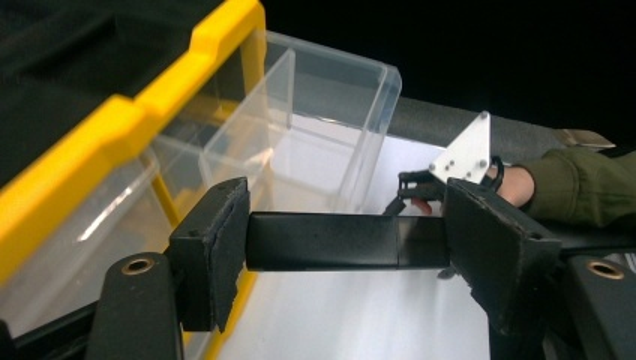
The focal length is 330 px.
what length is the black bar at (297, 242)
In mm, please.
51 mm.
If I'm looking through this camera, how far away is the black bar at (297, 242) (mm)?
83 mm.
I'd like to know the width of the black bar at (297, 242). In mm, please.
14 mm.
